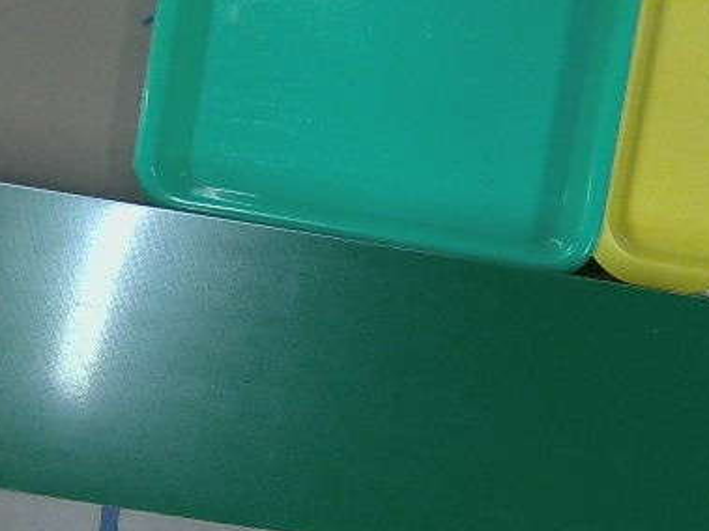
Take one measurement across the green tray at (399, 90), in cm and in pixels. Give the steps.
True size ~ 24.9 cm
Edges: (153, 35), (619, 106)
Apparent size = sqrt((619 - 153)**2 + (106 - 35)**2) = 471 px
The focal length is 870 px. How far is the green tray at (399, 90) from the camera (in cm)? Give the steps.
Depth = focal length * true size / apparent size = 870 * 24.9 / 471 = 46.0 cm
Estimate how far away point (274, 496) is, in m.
0.43
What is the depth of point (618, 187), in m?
0.48
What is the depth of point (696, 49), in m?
0.49
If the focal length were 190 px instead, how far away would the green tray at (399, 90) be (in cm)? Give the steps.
Depth = focal length * true size / apparent size = 190 * 24.9 / 471 = 10.0 cm
